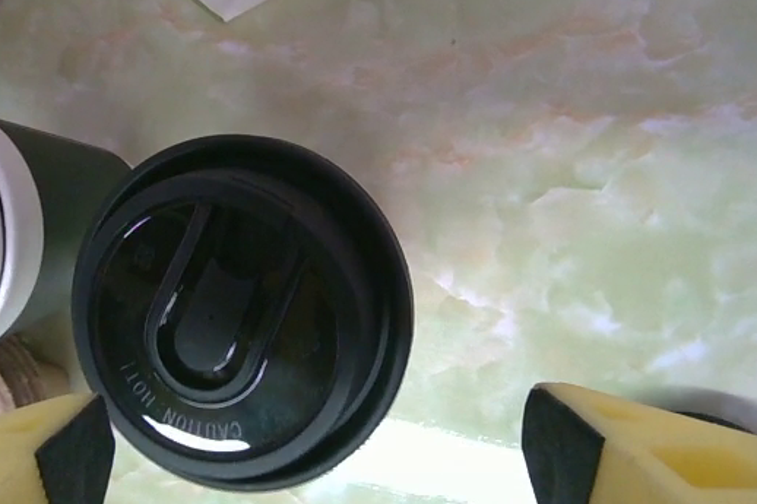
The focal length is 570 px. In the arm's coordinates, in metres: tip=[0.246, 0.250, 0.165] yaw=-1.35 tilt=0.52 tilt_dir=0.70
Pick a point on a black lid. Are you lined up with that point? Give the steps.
Black lid: pixel (241, 301)
Spot straight below the gripper: (352, 364)
Offset right in the picture ~ -0.024 m
Offset up in the picture ~ 0.013 m
Picture right, in the arm's axes = (cos(yaw), sin(yaw)) = (cos(-1.35), sin(-1.35)) = (0.219, -0.976)
Picture up, in the arm's axes = (-sin(yaw), cos(yaw)) = (0.976, 0.219)
Move = offset right * picture right + offset up * picture up = -0.024 * (0.219, -0.976) + 0.013 * (0.976, 0.219) = (0.007, 0.026) m
Goal = tip + move = (0.246, 0.250) + (0.007, 0.026) = (0.253, 0.276) m
Distance to move = sqrt(0.007**2 + 0.026**2) = 0.027 m
Lined up (within 0.02 m)? 0.027 >= 0.02, so no
